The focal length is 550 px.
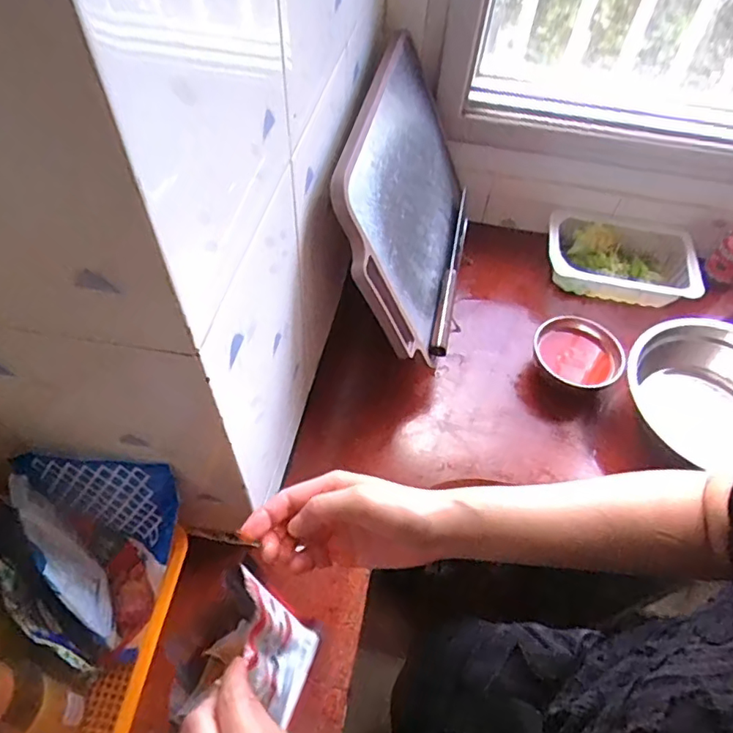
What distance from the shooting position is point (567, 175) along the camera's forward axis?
0.828m

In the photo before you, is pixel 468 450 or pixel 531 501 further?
pixel 468 450

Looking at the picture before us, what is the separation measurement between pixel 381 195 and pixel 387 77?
14.7 cm

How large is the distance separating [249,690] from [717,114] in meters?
0.907

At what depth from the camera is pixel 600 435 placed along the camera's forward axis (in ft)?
2.266

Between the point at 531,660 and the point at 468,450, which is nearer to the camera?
the point at 531,660

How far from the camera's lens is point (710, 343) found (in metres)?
0.728

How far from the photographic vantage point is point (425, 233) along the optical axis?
697 millimetres

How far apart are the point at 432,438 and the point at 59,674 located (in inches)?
17.54

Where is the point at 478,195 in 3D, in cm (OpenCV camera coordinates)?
(18.3, -27.9, 89.3)

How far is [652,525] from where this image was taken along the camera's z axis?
38.4 cm

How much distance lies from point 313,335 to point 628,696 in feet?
1.461

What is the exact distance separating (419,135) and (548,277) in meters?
0.314

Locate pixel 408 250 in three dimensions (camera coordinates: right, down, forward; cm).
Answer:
(5.0, -13.6, 64.1)

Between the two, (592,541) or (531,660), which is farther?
(531,660)

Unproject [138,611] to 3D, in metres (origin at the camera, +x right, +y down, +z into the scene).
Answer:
(-0.219, 0.235, 0.522)

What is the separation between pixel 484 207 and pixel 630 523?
0.649 meters

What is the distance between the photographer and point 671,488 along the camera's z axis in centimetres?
39.9

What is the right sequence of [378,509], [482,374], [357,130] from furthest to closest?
[482,374] → [357,130] → [378,509]

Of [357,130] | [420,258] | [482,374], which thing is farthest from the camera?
[482,374]

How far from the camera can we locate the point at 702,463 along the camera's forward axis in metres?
0.730

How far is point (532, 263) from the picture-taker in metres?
0.875

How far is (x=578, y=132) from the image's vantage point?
779mm
